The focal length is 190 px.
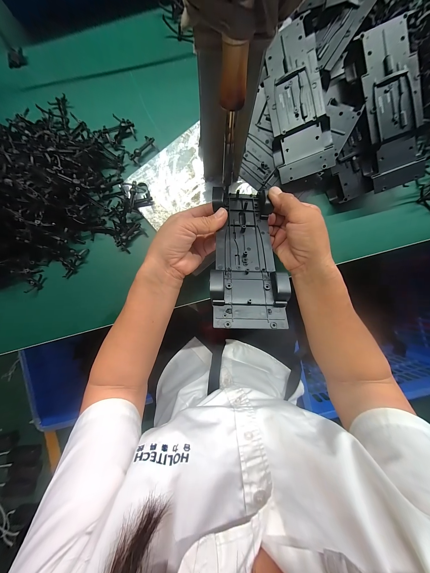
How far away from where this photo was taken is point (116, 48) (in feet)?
1.095

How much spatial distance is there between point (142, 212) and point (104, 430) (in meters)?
0.298

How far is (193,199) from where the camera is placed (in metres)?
0.317

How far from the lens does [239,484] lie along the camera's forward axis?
17.8 cm

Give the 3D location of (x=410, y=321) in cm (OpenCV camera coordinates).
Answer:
(85.0, 15.1, 83.6)

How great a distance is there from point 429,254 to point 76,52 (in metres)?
1.161

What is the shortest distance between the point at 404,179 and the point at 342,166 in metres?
0.087

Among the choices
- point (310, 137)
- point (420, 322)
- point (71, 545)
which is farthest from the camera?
point (420, 322)

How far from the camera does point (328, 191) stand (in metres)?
0.322

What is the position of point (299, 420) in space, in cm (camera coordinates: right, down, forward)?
(11.3, 18.0, 25.7)

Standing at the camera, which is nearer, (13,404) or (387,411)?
(387,411)

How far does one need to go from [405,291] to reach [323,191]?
2.685ft

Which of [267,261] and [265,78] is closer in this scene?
[267,261]

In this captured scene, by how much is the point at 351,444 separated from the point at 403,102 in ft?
1.425

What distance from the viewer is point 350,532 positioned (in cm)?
14.4

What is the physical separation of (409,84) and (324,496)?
487mm

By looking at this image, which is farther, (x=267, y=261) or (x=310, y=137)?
(x=310, y=137)

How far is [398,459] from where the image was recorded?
0.599 ft

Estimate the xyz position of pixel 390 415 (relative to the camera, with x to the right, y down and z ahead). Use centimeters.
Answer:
(19.5, 14.3, 21.4)

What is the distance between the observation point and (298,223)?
22.2cm

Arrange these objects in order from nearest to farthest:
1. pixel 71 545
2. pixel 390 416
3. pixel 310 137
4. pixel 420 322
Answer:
pixel 71 545, pixel 390 416, pixel 310 137, pixel 420 322

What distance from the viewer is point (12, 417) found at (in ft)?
3.511

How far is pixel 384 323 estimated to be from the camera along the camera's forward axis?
36.25 inches
